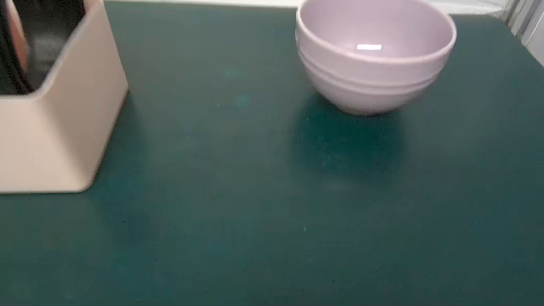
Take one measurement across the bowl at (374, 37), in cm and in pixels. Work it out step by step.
True span ≈ 10.8 cm
Opposite edges: (298, 51), (450, 51)
Span in the image = 450 − 298 = 152 px
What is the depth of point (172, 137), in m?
0.273
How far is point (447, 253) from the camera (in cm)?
21.7
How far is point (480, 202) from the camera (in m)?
0.246
